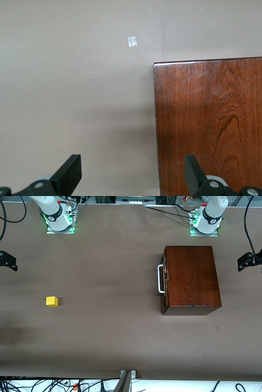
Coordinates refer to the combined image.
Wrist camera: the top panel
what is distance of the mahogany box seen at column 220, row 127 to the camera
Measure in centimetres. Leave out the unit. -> 35.7
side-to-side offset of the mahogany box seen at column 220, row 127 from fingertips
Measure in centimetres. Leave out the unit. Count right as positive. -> +16.5
